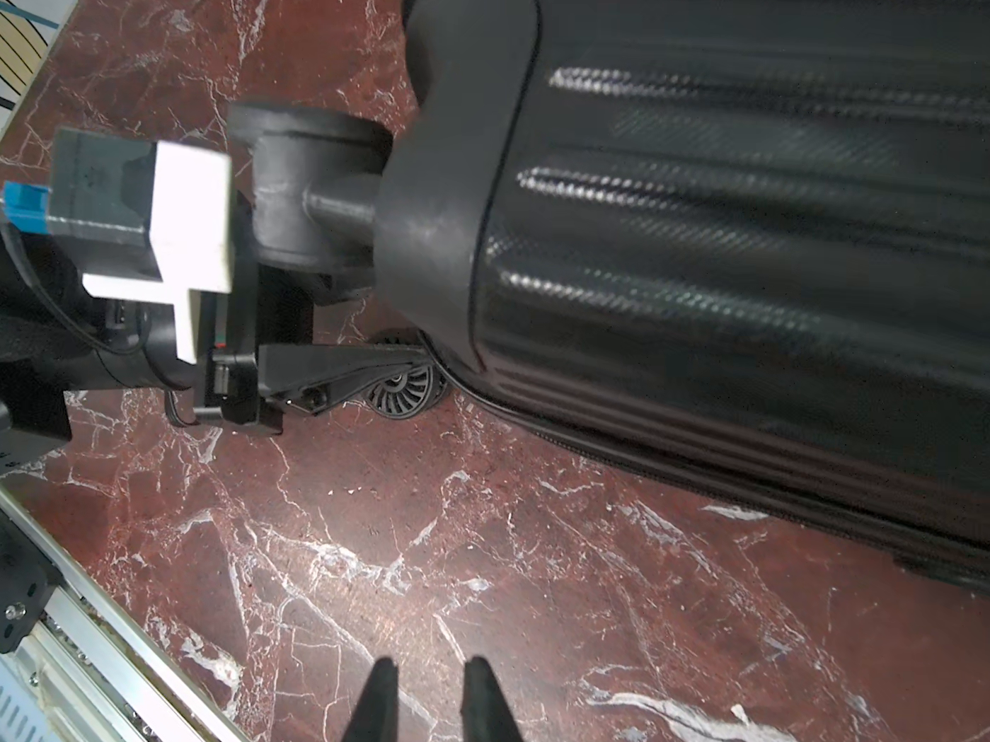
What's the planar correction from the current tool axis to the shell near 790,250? Right: 62 mm; up: 74 mm.
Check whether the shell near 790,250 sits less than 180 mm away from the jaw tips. Yes.
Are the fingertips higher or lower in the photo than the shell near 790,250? Lower.
